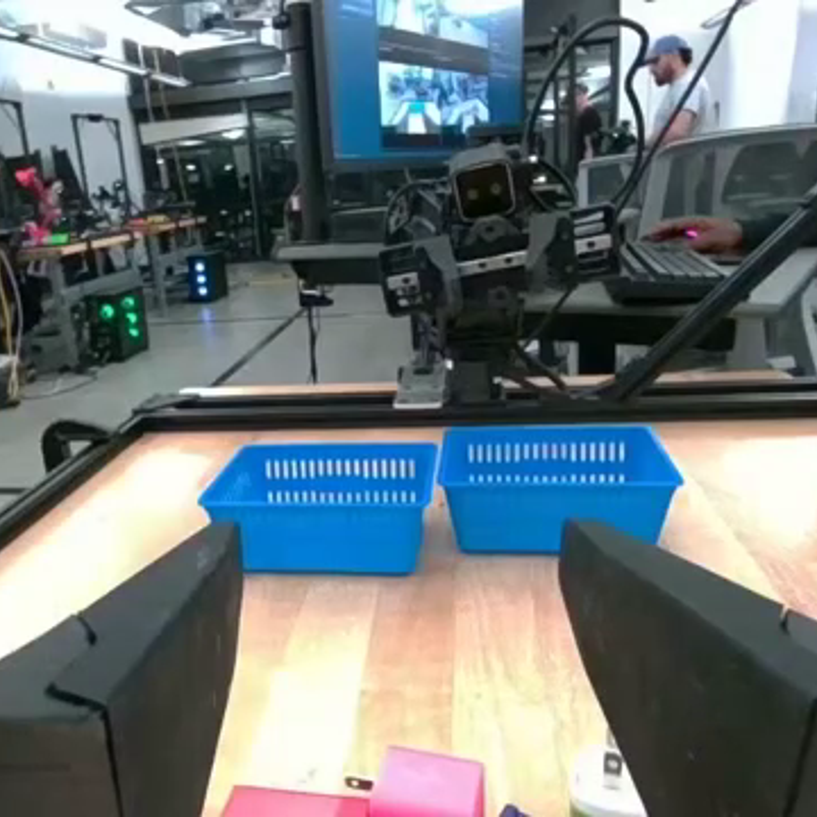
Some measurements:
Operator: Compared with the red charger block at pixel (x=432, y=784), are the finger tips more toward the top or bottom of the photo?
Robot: The finger tips are closer to the top edge than the red charger block at pixel (x=432, y=784).
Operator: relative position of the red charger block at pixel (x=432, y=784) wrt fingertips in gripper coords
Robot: Estimate: 2.9 cm to the right, 17.5 cm down and 12.1 cm forward.
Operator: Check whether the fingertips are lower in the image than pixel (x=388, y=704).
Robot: No.
